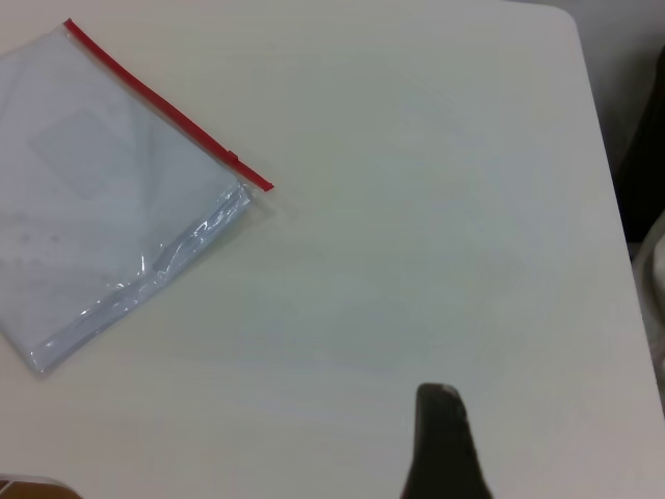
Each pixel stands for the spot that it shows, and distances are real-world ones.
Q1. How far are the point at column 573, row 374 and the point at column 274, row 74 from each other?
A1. 395 millimetres

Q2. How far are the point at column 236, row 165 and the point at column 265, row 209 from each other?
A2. 54 millimetres

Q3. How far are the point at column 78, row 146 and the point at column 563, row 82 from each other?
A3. 483 millimetres

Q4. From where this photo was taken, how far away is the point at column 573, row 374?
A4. 498 millimetres

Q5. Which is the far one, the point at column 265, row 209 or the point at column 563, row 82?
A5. the point at column 563, row 82

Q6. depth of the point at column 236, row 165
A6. 577 millimetres

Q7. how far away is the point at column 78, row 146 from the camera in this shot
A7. 577 millimetres

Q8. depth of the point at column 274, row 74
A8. 640 millimetres

